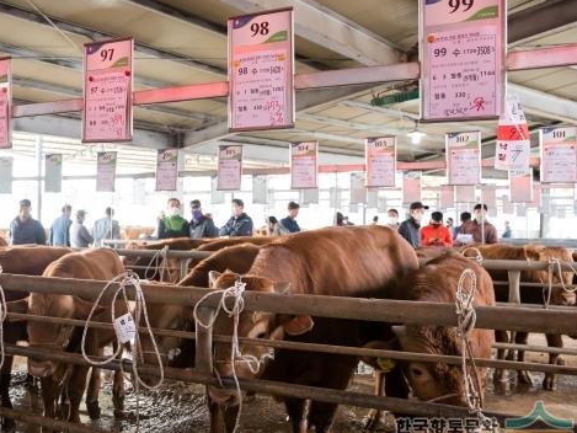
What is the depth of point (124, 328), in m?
2.922
